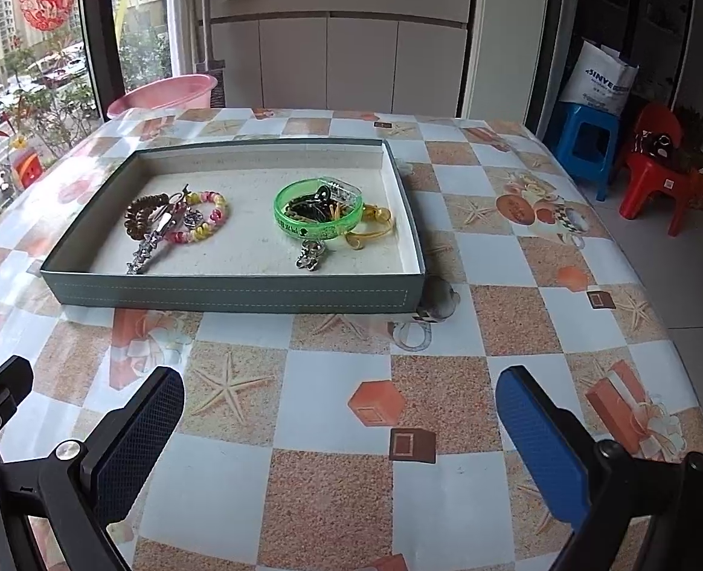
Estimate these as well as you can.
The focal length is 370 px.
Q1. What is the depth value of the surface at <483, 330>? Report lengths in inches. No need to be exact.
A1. 10 inches.

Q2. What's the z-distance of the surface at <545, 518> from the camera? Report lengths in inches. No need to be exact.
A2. 6 inches.

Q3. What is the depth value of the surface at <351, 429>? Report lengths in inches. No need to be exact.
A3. 8 inches.

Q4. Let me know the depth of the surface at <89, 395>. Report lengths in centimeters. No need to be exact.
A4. 19 centimeters.

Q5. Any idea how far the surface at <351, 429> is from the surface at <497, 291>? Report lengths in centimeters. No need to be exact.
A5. 15 centimeters.

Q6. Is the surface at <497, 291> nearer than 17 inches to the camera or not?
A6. Yes.

